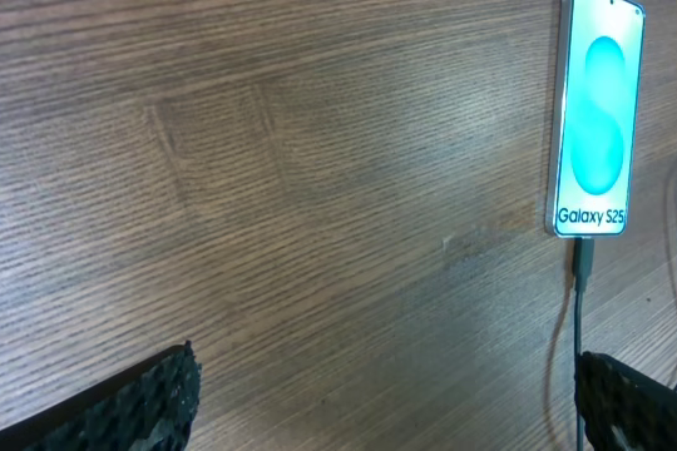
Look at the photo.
Q: on the wrist cam picture how far up or down is the phone seen at x=602, y=24 from where the fingers aim
In cm, please. Just the number. Count up as positive.
A: 7.5
Q: The phone seen at x=602, y=24 is on the left or the right of the end effector?
A: right
Q: Along the approach direction, how far is the phone seen at x=602, y=24 past the fingertips in cm? Just the number.
A: 19.0
